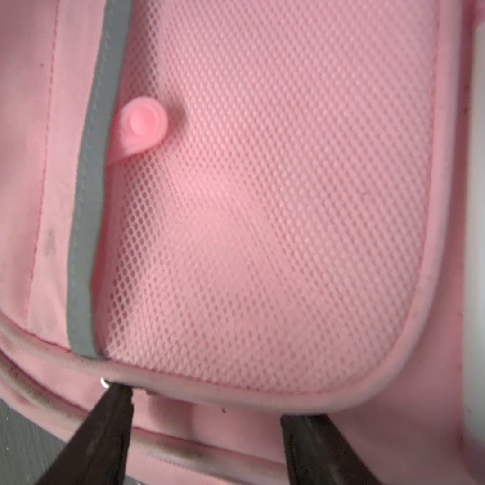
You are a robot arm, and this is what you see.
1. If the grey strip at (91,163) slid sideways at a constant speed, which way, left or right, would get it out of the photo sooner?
Left
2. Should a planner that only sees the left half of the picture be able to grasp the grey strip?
Yes
